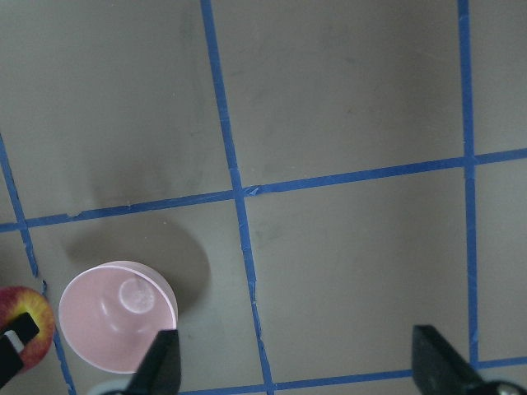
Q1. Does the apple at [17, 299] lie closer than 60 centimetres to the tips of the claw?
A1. yes

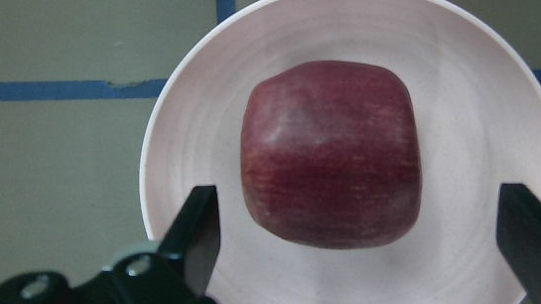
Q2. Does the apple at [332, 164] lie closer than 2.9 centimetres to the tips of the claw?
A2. yes

